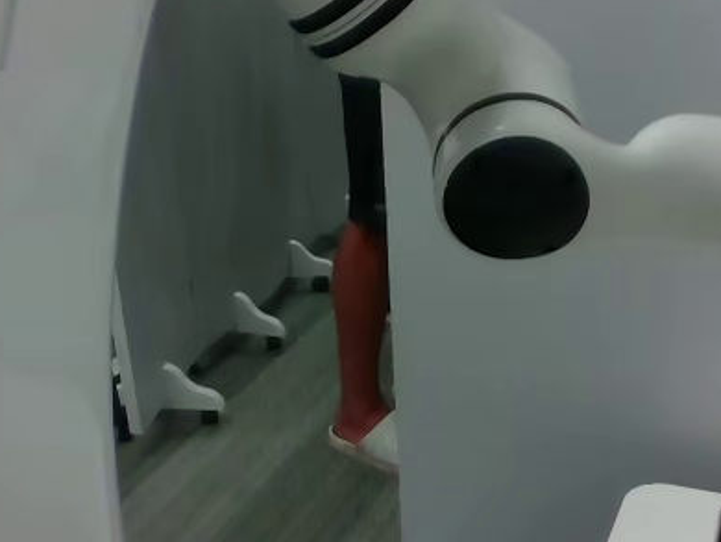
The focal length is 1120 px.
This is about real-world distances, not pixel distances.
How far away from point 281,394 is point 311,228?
2.039 ft

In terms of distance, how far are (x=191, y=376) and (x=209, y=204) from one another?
0.365 m

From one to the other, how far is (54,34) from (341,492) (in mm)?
1703

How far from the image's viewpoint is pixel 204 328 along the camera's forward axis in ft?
7.798

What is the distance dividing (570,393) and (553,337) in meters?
0.050

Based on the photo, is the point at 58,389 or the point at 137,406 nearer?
the point at 58,389

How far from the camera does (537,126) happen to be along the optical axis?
44.7cm

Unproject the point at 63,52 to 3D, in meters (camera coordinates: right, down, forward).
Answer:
(-0.082, -0.060, 0.312)

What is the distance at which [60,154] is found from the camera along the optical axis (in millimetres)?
315

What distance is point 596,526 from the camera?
0.923 meters

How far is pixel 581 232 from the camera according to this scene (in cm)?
46.4

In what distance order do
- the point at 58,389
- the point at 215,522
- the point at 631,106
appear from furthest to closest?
the point at 215,522
the point at 631,106
the point at 58,389

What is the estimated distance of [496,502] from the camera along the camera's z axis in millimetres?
955

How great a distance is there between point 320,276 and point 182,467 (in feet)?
2.602

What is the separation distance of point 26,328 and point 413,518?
743 mm

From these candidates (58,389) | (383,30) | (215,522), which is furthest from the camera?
(215,522)

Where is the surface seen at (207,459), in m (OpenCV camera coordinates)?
(-0.284, 0.351, 2.056)

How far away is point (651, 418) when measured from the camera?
2.806 ft

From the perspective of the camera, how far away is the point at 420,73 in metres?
0.451

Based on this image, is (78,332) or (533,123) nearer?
(78,332)

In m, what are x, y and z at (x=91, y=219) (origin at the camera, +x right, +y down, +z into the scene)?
(-0.080, -0.015, 0.332)

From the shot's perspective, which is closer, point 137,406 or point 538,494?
point 538,494

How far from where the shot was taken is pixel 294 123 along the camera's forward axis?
2578mm
